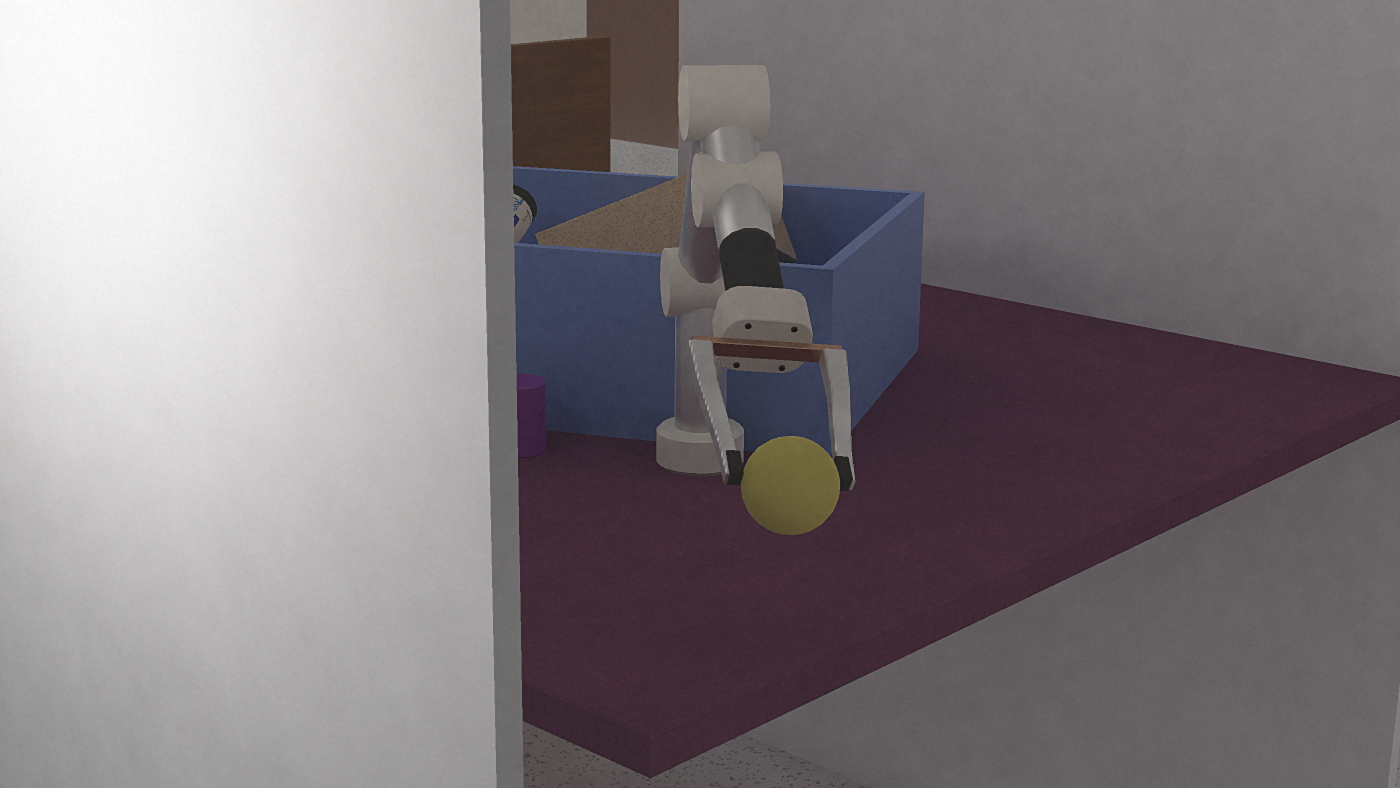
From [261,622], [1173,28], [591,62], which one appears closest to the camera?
[261,622]

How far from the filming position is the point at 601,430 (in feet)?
5.832

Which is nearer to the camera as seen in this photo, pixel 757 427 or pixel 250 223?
pixel 250 223

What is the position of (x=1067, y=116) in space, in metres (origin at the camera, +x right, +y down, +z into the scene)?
(0.414, -0.313, 2.207)

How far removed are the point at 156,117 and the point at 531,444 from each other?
595 mm

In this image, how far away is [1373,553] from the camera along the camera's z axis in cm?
205.7

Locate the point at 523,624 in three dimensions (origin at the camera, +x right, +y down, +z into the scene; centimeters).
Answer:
(-12.2, 15.9, 135.5)

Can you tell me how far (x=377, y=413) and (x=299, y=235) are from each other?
11.2 centimetres

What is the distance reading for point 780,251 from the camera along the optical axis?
196.5 centimetres

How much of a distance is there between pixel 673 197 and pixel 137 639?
751 mm

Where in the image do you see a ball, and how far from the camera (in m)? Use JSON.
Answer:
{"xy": [790, 485], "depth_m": 1.287}

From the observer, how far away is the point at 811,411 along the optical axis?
5.615 ft

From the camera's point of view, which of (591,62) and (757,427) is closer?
(757,427)

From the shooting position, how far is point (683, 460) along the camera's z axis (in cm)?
166.5

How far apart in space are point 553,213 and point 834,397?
0.844 meters

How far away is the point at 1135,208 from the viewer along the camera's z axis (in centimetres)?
217.1

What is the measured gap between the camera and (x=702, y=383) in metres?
1.362

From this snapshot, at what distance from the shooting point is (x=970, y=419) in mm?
1840
